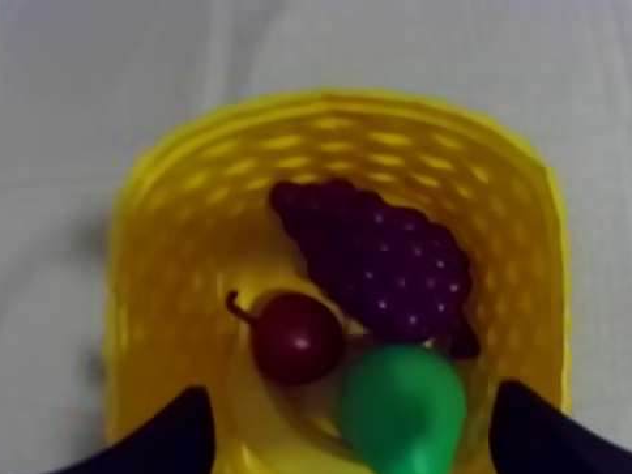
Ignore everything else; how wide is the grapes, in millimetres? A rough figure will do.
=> 66
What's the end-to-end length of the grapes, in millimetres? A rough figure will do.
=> 130
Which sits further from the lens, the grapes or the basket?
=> grapes
